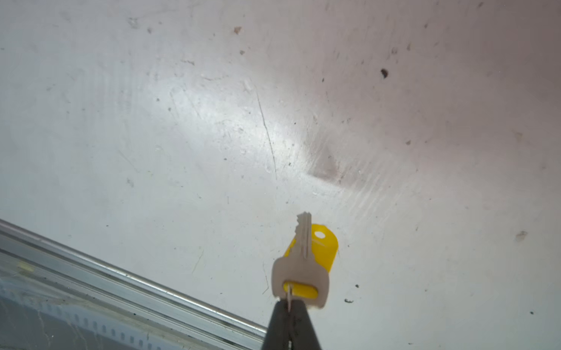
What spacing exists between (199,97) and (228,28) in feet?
0.128

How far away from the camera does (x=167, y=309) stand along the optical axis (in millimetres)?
258

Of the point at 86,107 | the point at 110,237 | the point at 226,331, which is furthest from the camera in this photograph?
the point at 226,331

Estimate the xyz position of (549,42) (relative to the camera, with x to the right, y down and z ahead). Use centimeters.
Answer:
(11.4, -5.3, 10.4)

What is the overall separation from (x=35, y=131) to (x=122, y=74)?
0.288ft

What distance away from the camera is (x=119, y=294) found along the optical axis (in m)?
0.260

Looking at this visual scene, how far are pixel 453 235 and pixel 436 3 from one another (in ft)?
0.409

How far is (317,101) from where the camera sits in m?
0.133

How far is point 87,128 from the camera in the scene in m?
0.168

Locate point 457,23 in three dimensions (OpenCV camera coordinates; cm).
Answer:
(7.7, -6.1, 10.7)

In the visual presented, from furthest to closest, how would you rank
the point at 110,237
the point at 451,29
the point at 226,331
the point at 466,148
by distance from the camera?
the point at 226,331
the point at 110,237
the point at 466,148
the point at 451,29

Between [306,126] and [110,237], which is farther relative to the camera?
[110,237]

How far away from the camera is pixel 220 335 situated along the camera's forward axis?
0.267 metres

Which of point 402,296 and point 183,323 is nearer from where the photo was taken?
point 402,296

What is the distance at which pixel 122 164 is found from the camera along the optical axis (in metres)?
0.178

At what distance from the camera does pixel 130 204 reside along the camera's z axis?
0.195 meters

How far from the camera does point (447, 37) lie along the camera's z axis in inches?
4.32

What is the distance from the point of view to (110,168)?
0.181 meters

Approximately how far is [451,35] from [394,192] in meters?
0.080

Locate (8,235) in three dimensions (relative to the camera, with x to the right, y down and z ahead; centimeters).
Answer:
(-25.4, 5.3, 24.2)

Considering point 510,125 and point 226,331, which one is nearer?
point 510,125

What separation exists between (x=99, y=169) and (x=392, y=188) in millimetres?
199

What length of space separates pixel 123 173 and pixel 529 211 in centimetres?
25.6
